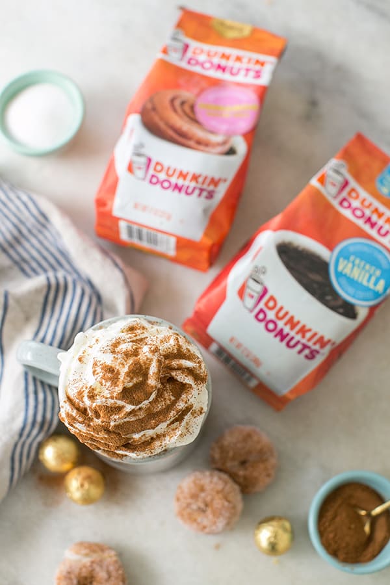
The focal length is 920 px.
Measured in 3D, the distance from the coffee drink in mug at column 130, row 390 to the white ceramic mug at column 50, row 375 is 0.10 m.
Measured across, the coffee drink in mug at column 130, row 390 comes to 0.10 m.
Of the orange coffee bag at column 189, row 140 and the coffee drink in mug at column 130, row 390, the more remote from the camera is the orange coffee bag.
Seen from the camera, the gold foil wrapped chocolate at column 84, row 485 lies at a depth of 0.71 m.
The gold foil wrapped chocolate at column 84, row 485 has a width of 0.03 m.
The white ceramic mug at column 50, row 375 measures 0.10 m across.
